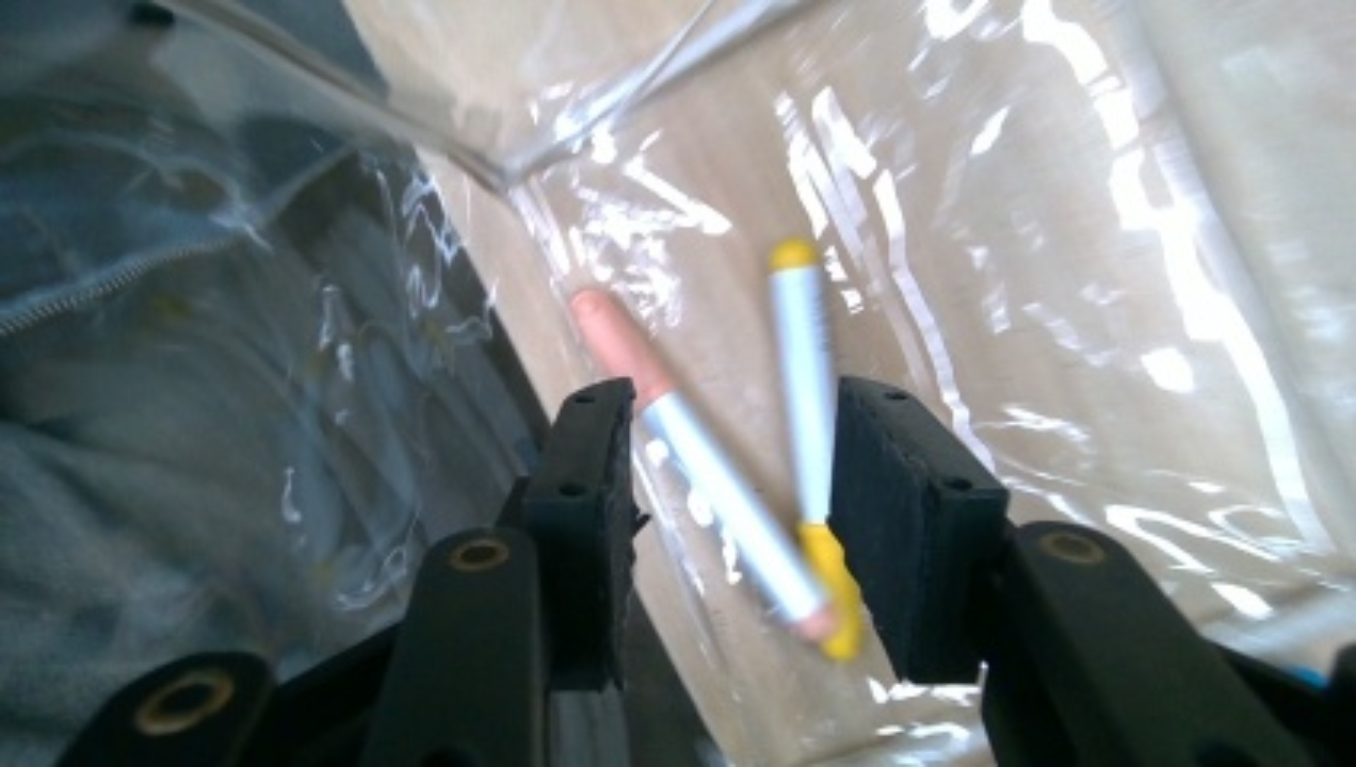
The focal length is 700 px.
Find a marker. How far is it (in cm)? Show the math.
Location: (618, 346)
Opposite edges: (580, 292), (827, 634)
Size in pixels = √((827 − 580)² + (634 − 292)²) = 422 px
Real size ≈ 14.5 cm
Distance = focal length × real size / size in pixels = 700 × 14.5 / 422 = 24.1 cm
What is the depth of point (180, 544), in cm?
23.1
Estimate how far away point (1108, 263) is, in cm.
21.4
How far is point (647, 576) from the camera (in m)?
0.246
